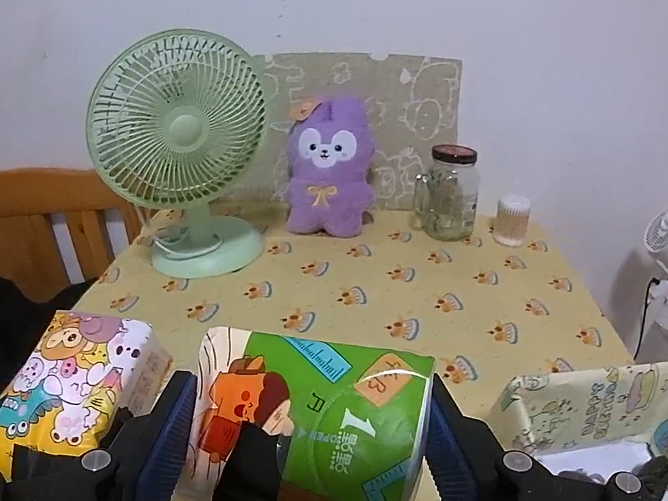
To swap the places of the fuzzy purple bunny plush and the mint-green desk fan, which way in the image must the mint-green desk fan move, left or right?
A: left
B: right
B
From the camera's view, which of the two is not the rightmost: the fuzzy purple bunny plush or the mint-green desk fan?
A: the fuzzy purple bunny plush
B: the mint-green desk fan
B
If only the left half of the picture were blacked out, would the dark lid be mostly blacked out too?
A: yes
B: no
B
